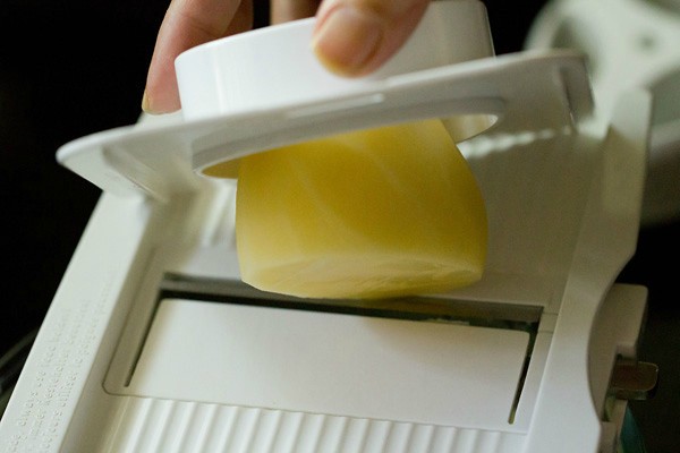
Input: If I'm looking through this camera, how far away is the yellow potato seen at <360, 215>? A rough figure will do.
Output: Roughly 33cm.
